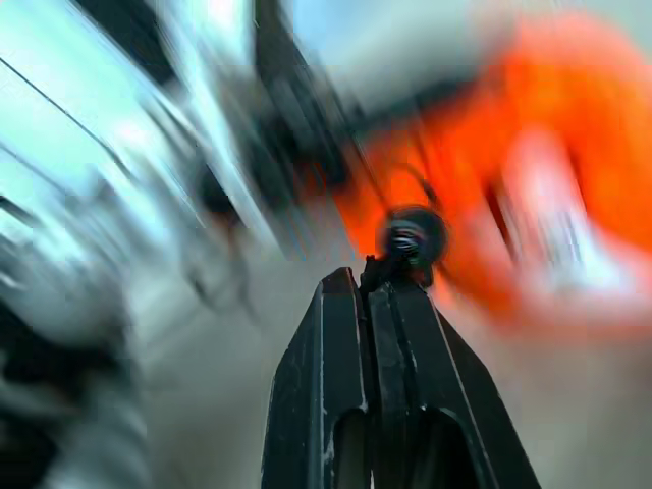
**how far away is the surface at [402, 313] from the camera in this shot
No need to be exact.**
approximately 0.07 m

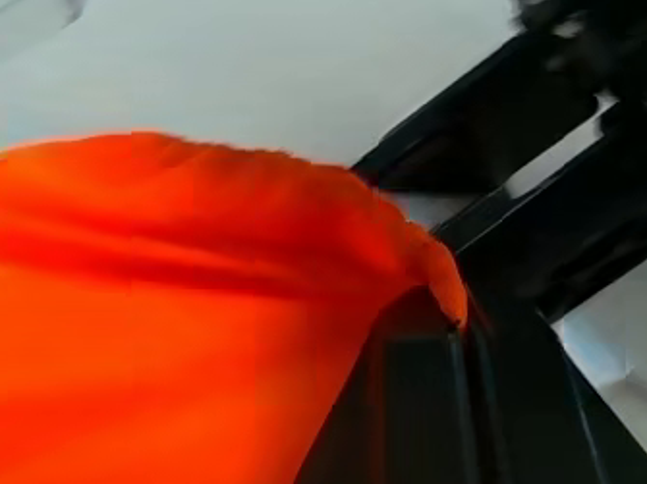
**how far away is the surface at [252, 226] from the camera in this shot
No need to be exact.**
approximately 0.12 m

